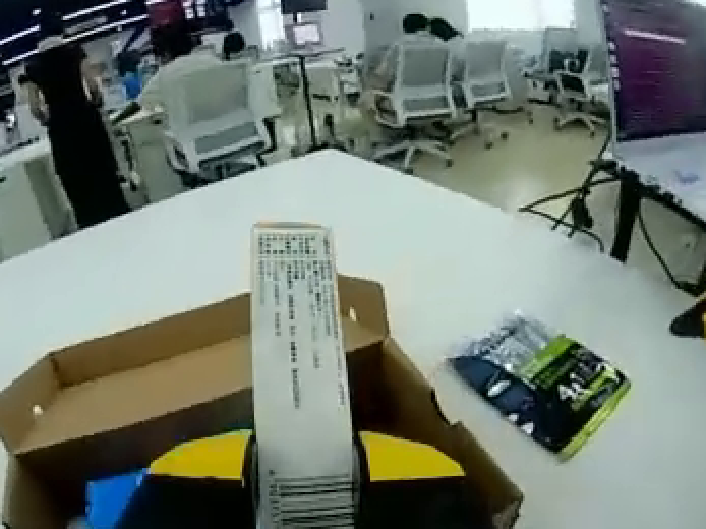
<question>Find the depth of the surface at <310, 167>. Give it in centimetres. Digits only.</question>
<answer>94.3</answer>
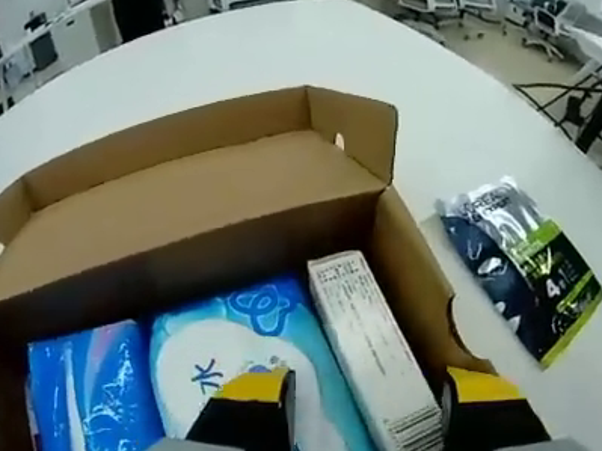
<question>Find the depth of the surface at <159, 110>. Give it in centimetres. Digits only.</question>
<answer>37.0</answer>
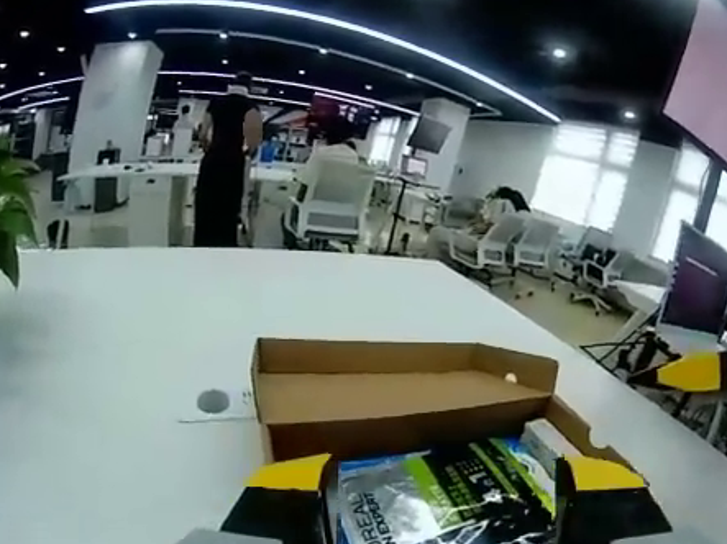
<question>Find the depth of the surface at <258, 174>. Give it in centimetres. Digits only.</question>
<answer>298.3</answer>
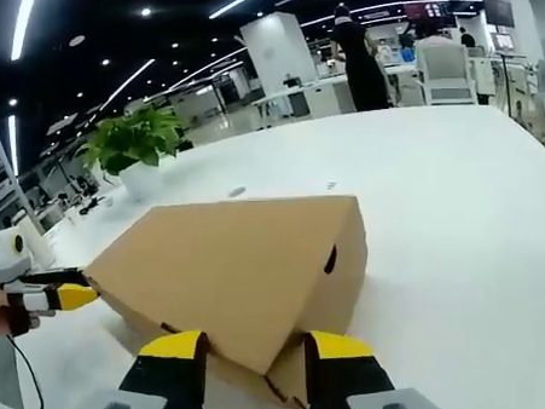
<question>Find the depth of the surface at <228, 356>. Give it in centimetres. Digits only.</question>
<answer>10.7</answer>
